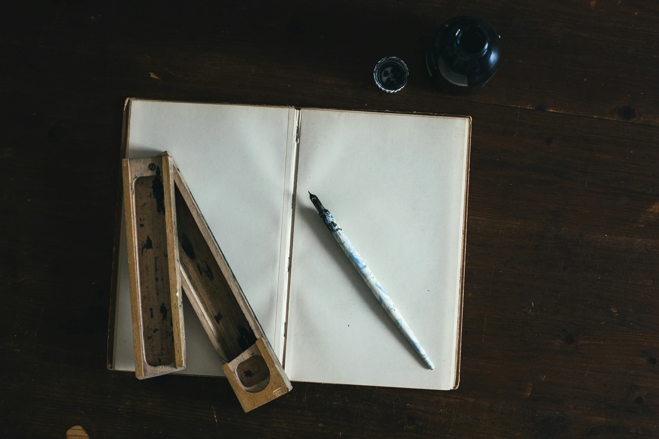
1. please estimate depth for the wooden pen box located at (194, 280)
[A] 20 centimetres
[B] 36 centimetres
B
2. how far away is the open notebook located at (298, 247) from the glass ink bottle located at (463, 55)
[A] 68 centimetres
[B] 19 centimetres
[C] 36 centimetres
B
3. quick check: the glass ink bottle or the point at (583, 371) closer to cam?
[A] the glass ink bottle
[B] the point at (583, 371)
A
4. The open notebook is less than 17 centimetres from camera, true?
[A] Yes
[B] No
B
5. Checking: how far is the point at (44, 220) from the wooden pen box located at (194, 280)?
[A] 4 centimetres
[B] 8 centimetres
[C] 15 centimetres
C
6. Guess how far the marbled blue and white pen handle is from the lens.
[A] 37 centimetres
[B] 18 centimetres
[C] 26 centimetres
A
